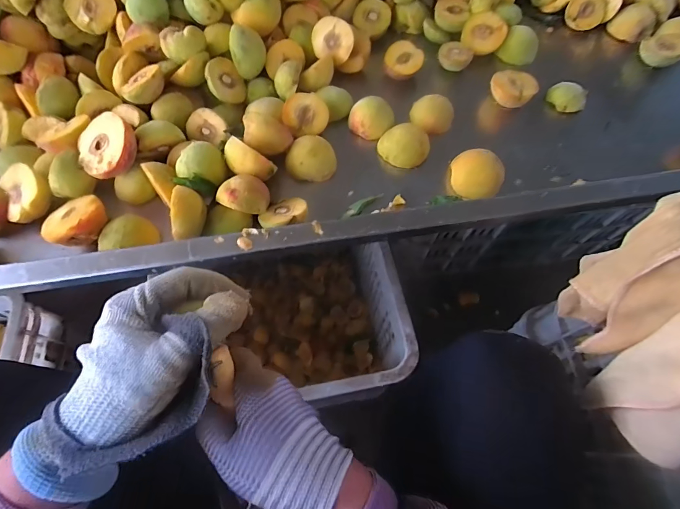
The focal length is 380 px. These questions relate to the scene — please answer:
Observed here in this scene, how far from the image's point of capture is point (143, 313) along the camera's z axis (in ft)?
0.778

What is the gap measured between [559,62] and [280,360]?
704mm

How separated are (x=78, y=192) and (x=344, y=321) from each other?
1.651 ft

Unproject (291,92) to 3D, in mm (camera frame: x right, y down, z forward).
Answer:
(-66, -222, 510)

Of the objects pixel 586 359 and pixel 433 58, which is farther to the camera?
pixel 433 58

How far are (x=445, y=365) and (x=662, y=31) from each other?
25.64 inches

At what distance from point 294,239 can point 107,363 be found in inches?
8.29

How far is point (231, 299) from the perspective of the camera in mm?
239

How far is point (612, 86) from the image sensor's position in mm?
581

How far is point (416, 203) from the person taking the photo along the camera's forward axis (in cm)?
46.1

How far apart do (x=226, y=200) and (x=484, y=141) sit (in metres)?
0.362

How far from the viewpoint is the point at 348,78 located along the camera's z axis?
1.974 ft

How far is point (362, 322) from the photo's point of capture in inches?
30.04

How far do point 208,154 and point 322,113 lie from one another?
0.158m

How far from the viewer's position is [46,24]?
1.659 ft

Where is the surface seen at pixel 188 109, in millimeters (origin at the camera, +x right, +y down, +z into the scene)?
(-201, -193, 494)

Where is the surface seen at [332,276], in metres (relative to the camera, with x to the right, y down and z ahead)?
(-0.017, 0.048, 0.818)

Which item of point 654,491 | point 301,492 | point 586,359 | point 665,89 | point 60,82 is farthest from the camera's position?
point 665,89

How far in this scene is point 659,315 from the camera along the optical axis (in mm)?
281

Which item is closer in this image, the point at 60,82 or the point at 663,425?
the point at 663,425

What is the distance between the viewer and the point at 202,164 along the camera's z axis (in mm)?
437

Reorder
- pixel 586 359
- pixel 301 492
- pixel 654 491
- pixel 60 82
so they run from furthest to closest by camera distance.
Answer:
pixel 60 82 → pixel 586 359 → pixel 654 491 → pixel 301 492

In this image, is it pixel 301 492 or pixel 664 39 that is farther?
pixel 664 39
